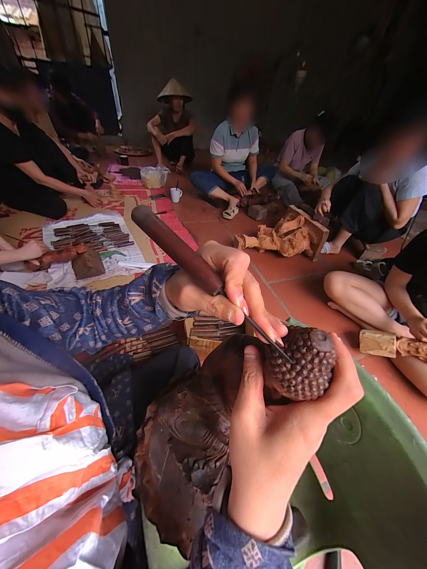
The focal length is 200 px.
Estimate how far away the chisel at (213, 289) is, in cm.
16.7
